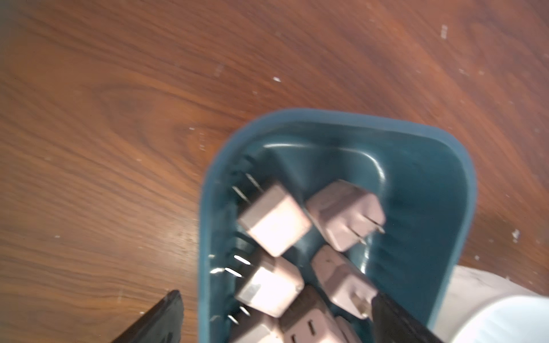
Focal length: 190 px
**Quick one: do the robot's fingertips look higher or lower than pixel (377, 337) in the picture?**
Higher.

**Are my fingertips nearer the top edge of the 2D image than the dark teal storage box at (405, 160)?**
No.

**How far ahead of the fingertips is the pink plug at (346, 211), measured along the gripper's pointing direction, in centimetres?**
4.0 cm.

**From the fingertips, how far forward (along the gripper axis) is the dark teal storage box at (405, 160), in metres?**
0.072 m.

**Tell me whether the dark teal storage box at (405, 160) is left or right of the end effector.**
Right.

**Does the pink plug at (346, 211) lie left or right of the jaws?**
Right.

